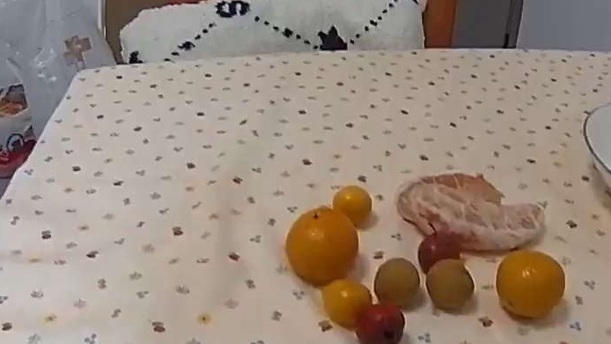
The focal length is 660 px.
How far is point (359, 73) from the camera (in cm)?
63.4
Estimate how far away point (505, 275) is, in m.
0.352
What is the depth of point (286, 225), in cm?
41.6
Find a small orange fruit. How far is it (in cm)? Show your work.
Position in the image: (323, 244)
Edges: (289, 260), (355, 230)
Span in the image = sqrt((355 - 289)^2 + (260 - 230)^2) = 72 px
Real span ≈ 4.1 cm
Depth = focal length * real span / span in the image = 660 * 4.1 / 72 = 37.6 cm
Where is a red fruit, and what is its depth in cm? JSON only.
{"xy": [381, 324], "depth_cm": 32.2}
